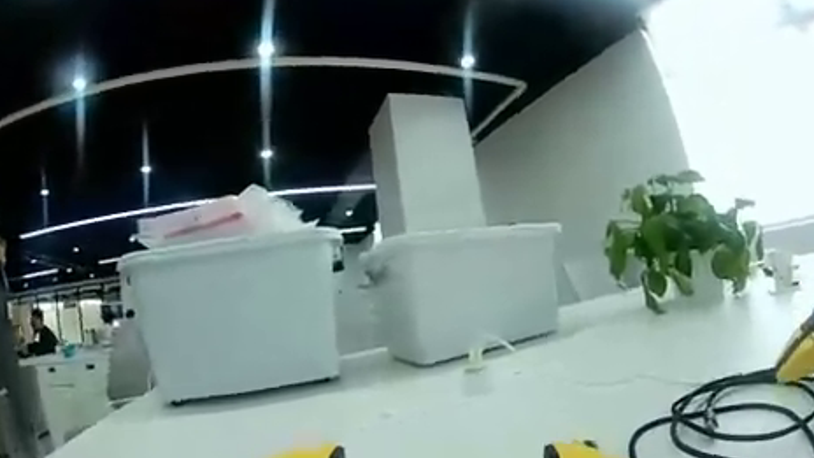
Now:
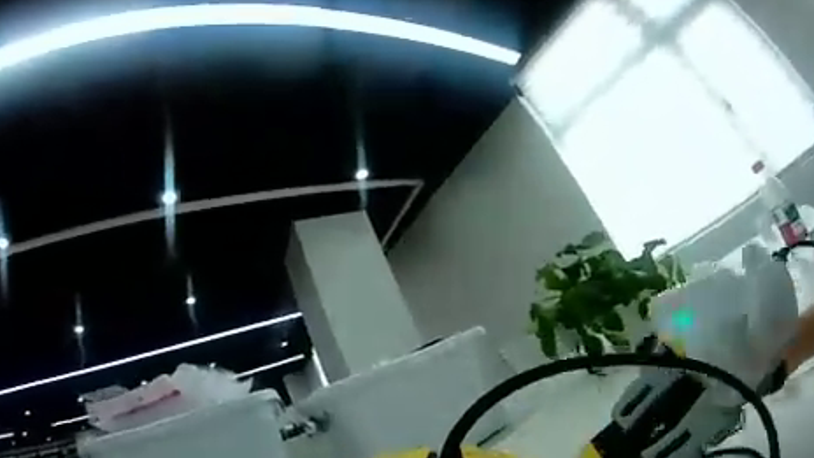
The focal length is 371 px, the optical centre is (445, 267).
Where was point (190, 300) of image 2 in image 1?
[265, 154]
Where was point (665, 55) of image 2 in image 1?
[797, 40]
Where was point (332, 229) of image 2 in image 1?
[426, 109]
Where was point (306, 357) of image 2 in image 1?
[368, 230]
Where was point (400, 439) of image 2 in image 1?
[453, 311]
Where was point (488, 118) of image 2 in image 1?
[606, 41]
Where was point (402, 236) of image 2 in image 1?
[493, 132]
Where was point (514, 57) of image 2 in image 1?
out of view
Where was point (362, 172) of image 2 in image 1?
[468, 61]
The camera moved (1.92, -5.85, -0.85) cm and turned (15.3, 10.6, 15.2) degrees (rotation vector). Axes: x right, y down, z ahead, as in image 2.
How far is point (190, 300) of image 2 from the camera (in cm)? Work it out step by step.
Same point in image 1: (265, 154)
Lens distortion: too large to triangulate
Depth by eye: about 363.0 cm
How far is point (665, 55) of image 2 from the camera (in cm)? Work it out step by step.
Same point in image 1: (797, 40)
Lens distortion: too large to triangulate
Depth by eye: about 179.4 cm
